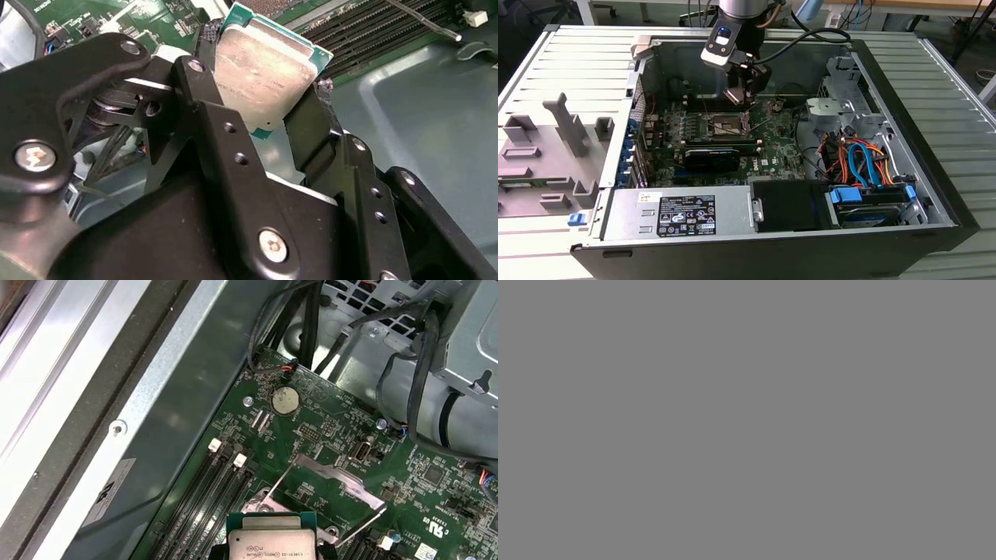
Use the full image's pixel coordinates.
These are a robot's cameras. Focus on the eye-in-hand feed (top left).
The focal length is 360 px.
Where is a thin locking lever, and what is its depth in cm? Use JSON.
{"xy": [407, 10], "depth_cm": 17.2}
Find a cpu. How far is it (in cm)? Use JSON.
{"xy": [266, 78], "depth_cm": 14.8}
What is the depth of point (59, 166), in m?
0.063
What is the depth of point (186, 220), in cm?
7.0
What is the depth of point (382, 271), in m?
0.072
